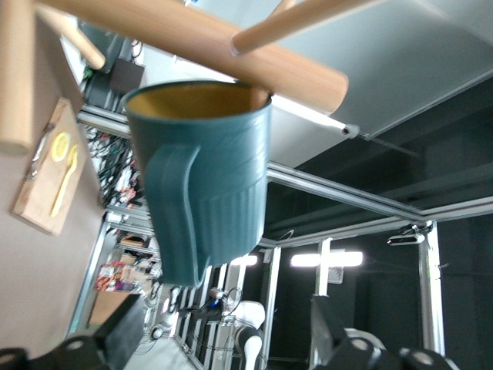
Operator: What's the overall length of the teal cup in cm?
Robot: 11.0
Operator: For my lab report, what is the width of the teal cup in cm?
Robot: 6.5
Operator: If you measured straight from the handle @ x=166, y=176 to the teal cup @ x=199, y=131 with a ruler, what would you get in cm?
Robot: 2.5
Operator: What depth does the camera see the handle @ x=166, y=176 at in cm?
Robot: 13.1
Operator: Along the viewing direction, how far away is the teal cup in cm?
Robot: 13.5
